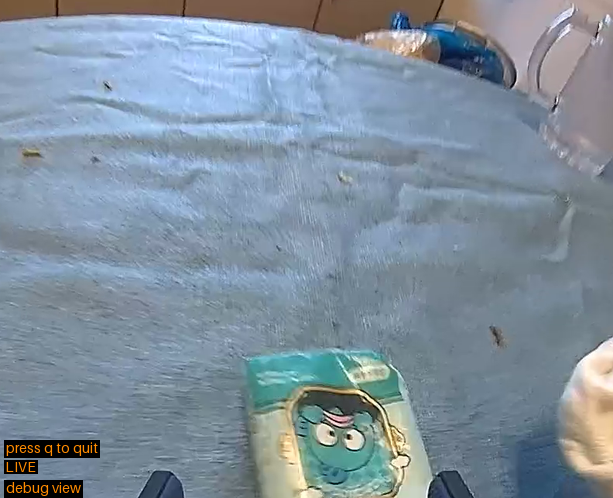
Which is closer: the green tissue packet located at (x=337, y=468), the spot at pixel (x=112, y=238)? The green tissue packet located at (x=337, y=468)
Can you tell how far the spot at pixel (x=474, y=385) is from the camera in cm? About 19.3 centimeters
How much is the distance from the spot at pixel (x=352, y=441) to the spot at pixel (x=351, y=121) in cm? About 24.2 centimeters
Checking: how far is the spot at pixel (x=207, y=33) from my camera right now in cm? About 39.3 centimeters
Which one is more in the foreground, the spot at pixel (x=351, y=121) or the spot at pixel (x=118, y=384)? The spot at pixel (x=118, y=384)
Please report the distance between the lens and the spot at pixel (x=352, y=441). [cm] About 13.5 centimeters
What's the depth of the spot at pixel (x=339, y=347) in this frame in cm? About 18.9 centimeters
